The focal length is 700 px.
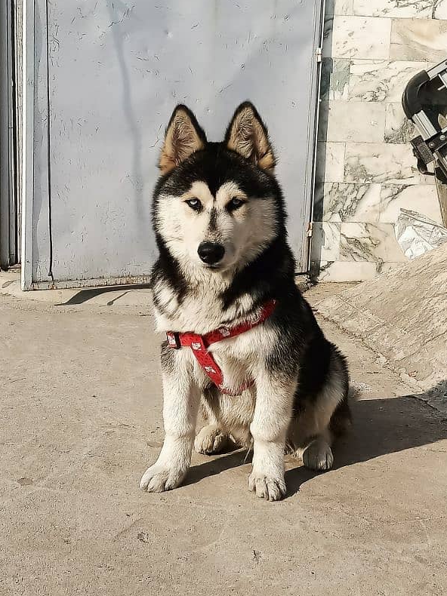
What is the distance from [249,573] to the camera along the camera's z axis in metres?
2.45

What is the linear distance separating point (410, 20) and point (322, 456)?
4.97 m

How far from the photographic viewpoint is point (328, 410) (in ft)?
10.9

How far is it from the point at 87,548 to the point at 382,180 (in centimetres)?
521

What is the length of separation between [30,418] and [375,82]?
4.74 meters

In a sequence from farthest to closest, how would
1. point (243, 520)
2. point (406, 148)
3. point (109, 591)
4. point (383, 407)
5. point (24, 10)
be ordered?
point (406, 148), point (24, 10), point (383, 407), point (243, 520), point (109, 591)

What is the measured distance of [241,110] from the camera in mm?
3019

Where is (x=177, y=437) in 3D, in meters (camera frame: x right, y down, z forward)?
(-0.20, 0.62, 3.06)

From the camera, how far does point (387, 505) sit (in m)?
2.97

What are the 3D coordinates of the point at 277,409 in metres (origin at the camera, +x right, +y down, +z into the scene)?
(0.23, 0.47, 2.94)

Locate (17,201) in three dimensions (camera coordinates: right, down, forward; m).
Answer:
(-2.01, -0.94, 6.80)

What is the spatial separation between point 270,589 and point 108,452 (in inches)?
51.2

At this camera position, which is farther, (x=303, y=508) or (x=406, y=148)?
(x=406, y=148)

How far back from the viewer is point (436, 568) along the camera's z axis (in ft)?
8.24

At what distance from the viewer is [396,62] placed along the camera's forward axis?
22.1 feet

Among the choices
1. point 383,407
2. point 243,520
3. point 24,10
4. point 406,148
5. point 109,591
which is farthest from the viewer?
point 406,148

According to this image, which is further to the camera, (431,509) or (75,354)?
(75,354)

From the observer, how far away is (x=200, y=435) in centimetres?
345

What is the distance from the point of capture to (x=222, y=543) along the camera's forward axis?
2634 millimetres

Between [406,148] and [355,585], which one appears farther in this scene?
[406,148]

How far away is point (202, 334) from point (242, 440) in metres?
0.69

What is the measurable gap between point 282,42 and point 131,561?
17.0 feet

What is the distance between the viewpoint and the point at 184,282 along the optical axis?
304 centimetres
